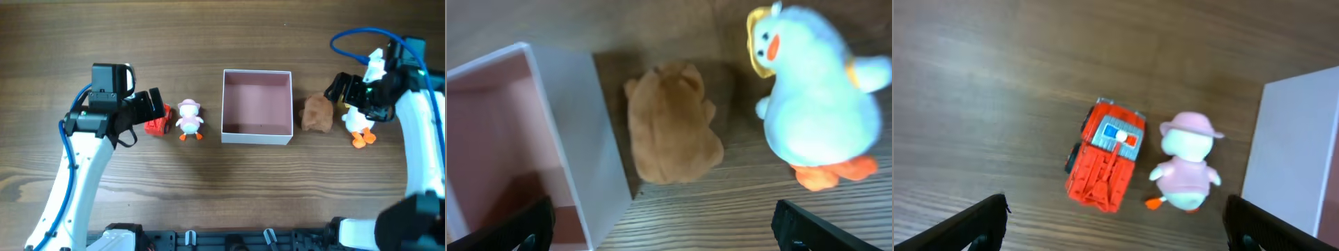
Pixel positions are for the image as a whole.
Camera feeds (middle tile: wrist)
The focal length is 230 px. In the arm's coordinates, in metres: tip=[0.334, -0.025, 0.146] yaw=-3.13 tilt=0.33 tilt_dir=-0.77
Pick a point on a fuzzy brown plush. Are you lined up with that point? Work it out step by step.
Fuzzy brown plush: at (673, 125)
Where the gripper would land: (694, 147)
Gap right in the image ≈ -0.016 m
Gap up in the image ≈ 0.018 m
Image right, in the arm's axes = (cos(yaw), sin(yaw)) = (cos(-3.13), sin(-3.13)) = (-1.000, -0.012)
Image up, in the arm's axes = (-sin(yaw), cos(yaw)) = (0.012, -1.000)
Move = gap right × image right + gap up × image up = -0.016 × (-1.000, -0.012) + 0.018 × (0.012, -1.000) = (0.016, -0.018) m
Goal = tip + move = (0.334, -0.025) + (0.016, -0.018) = (0.350, -0.043) m
Length of the move = √(0.016² + (-0.018)²) = 0.024 m
Lined up (within 0.02 m)? 0.024 ≥ 0.02, so no
